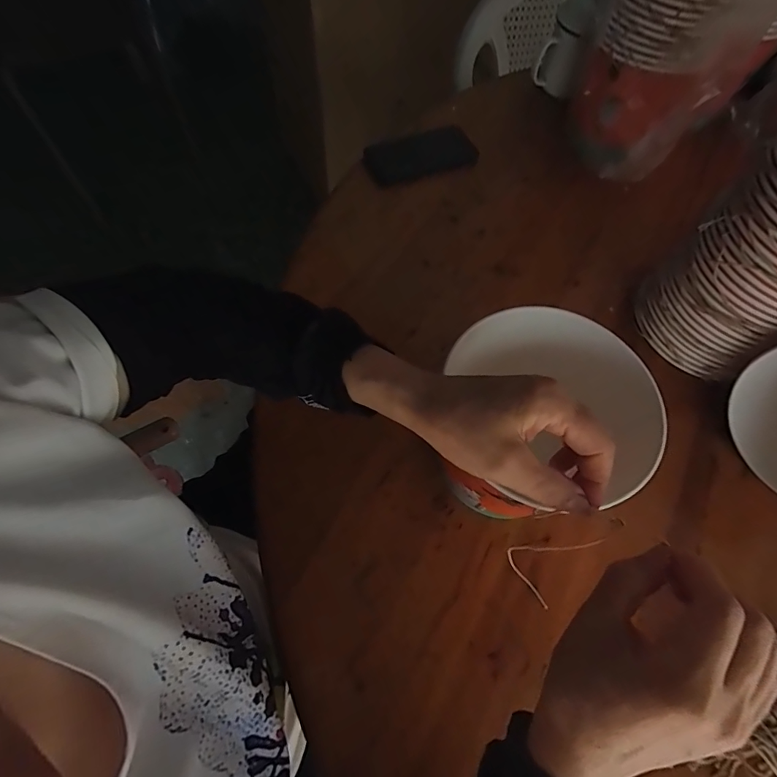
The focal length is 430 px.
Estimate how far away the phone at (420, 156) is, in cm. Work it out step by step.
Edges: (366, 171), (473, 144)
True size across the line of sight ≈ 16.5 cm
Size in the image = √((473 - 366)² + (171 - 144)²) = 110 px
Distance from the camera = focal length · true size / size in the image = 430 · 16.5 / 110 = 64.5 cm
